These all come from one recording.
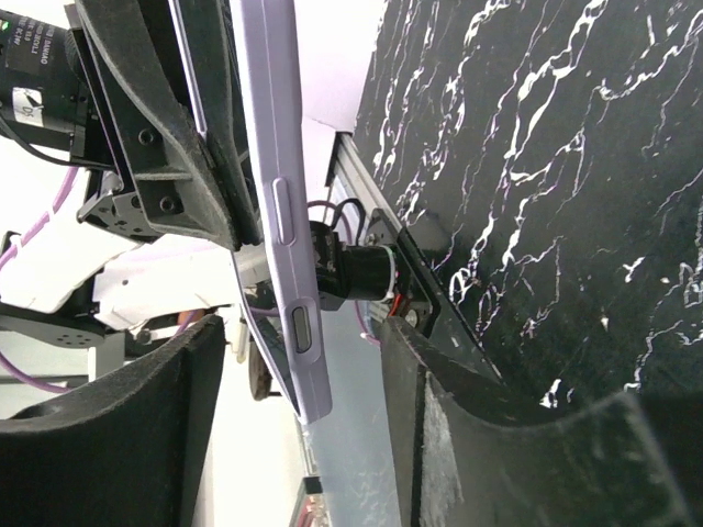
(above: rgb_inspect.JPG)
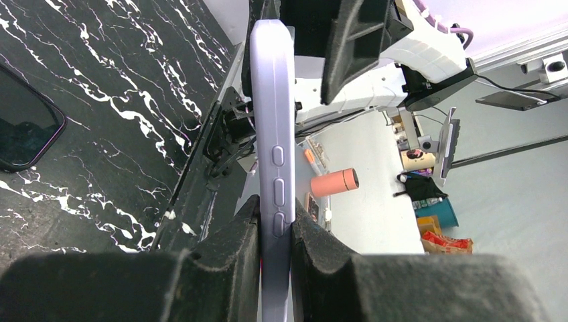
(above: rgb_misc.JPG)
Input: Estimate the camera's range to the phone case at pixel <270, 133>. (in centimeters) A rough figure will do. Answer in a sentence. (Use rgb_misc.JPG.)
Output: Looking through the camera, the phone case at pixel <270, 133> is about 9 cm away.
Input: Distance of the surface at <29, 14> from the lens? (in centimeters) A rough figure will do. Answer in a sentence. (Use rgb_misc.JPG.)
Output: By my estimate, the surface at <29, 14> is 29 cm from the camera.
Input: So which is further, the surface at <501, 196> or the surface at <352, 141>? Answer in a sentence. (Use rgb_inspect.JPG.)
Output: Out of the surface at <501, 196> and the surface at <352, 141>, the one further from the camera is the surface at <352, 141>.
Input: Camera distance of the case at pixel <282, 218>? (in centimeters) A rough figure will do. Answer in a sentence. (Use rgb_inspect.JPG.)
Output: The distance from the camera to the case at pixel <282, 218> is 11 cm.
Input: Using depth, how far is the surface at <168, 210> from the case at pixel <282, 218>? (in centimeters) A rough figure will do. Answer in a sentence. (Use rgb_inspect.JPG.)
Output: The vector from the surface at <168, 210> to the case at pixel <282, 218> has a length of 12 cm.
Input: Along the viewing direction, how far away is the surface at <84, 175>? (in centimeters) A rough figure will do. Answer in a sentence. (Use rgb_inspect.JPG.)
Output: The depth at the surface at <84, 175> is 35 cm.
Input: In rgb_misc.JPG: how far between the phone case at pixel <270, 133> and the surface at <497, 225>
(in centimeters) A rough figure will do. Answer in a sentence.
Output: The straight-line distance between the phone case at pixel <270, 133> and the surface at <497, 225> is 297 cm.
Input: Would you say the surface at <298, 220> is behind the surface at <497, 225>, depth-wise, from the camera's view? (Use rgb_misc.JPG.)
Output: no
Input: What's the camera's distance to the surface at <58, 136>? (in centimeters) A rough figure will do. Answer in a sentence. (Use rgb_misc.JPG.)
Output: The range from the camera to the surface at <58, 136> is 27 cm.
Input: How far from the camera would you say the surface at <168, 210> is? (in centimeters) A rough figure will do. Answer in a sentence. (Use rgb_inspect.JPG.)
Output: The z-distance from the camera to the surface at <168, 210> is 21 cm.
